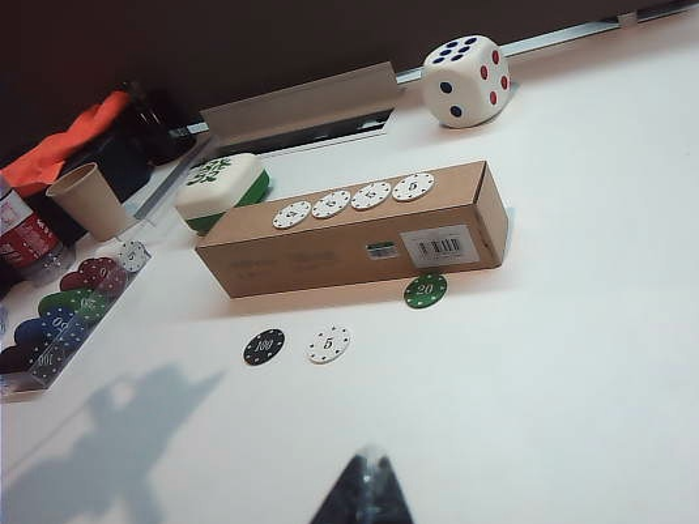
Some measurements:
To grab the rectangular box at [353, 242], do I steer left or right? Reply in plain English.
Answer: Looks like left.
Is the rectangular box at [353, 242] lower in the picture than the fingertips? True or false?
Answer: False.
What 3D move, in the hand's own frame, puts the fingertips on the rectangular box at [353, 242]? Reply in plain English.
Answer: It's 62 millimeters left, 202 millimeters down and 373 millimeters forward.
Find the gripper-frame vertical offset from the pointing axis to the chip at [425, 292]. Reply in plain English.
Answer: The gripper's vertical error to the chip at [425, 292], expressed in its own frame, is 229 millimeters down.
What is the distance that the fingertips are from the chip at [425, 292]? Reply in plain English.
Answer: That's about 408 millimeters.
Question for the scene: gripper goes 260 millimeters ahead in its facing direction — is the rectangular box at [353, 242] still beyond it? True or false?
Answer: True
